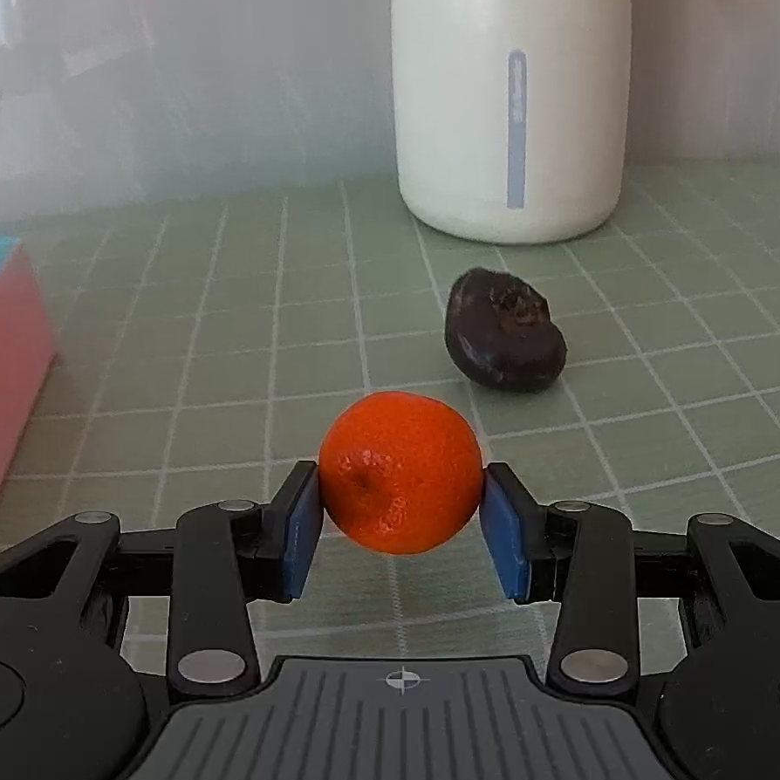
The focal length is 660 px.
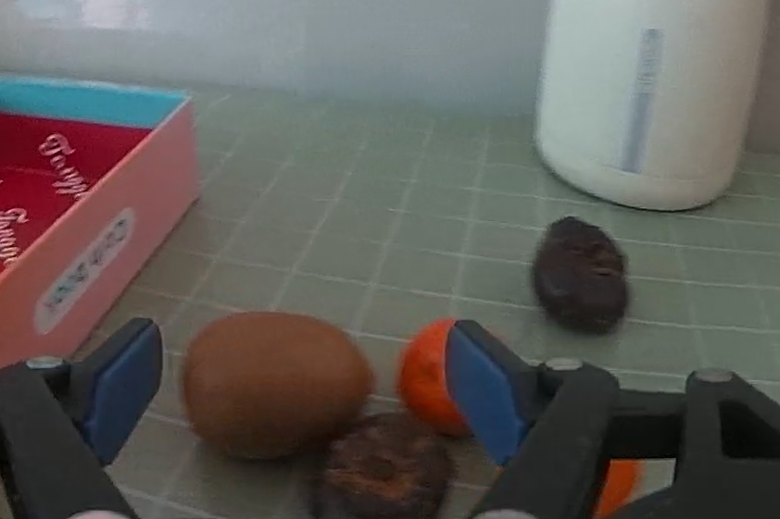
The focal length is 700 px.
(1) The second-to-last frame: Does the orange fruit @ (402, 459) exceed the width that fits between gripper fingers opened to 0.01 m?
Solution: yes
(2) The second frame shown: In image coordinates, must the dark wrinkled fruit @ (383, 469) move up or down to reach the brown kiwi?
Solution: up
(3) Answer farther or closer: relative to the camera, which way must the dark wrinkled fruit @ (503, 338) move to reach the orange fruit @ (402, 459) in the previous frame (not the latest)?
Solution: closer
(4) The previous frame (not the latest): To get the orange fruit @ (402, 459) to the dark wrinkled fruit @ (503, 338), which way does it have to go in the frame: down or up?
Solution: up
